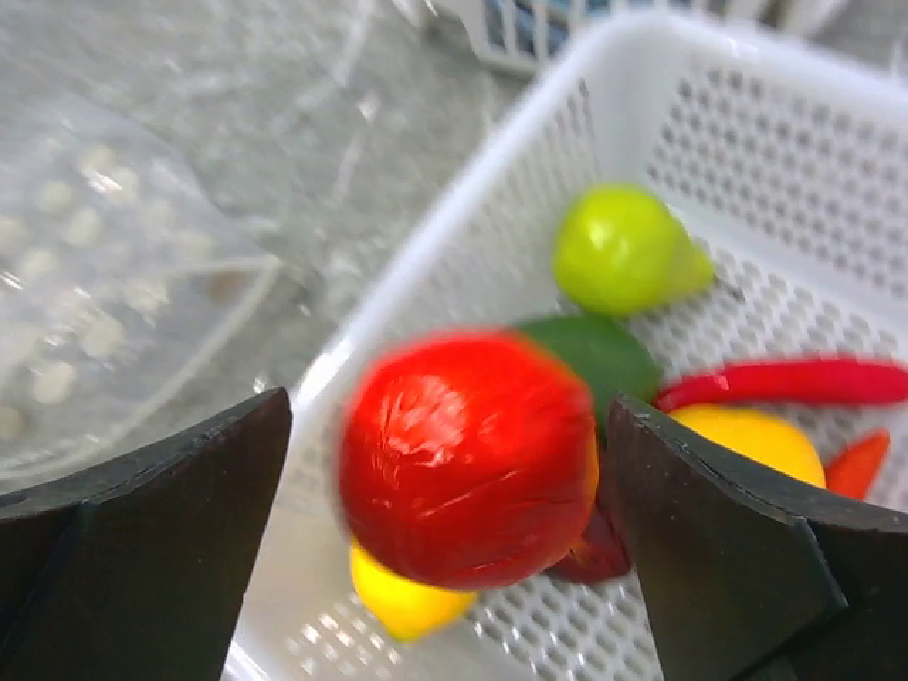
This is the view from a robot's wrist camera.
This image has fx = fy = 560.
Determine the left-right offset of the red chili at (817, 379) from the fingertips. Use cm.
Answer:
18.0 centimetres right
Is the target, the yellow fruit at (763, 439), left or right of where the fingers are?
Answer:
right
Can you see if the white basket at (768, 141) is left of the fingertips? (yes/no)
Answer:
no
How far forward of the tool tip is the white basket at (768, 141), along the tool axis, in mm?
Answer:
174 millimetres
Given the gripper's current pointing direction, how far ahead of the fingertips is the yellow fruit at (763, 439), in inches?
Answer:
1.6 inches
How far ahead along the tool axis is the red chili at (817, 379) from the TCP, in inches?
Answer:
3.2 inches
